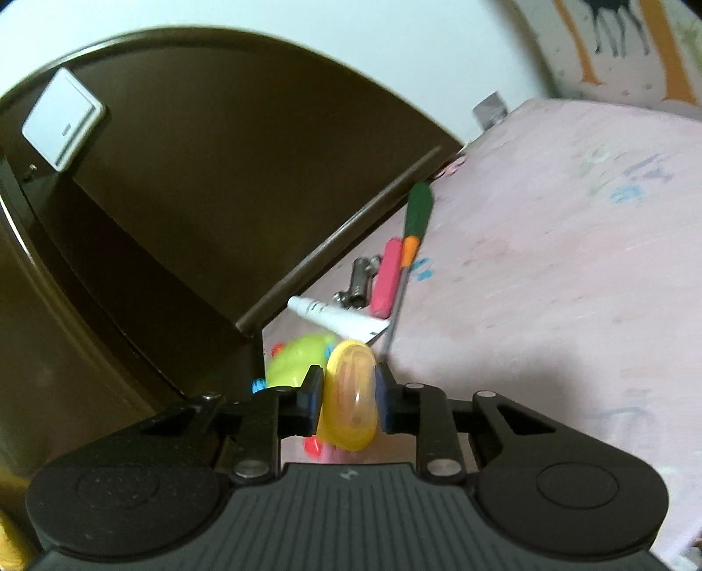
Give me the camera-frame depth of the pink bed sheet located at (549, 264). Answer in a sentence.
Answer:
The pink bed sheet located at (549, 264) sits 0.180 m from the camera.
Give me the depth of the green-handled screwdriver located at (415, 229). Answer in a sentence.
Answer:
The green-handled screwdriver located at (415, 229) sits 0.284 m from the camera.
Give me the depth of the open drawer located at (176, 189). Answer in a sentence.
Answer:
The open drawer located at (176, 189) sits 0.277 m from the camera.
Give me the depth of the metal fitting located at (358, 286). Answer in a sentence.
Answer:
The metal fitting located at (358, 286) sits 0.279 m from the camera.
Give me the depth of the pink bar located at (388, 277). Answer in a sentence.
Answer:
The pink bar located at (388, 277) sits 0.260 m from the camera.
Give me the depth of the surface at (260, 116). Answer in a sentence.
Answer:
The surface at (260, 116) sits 0.269 m from the camera.
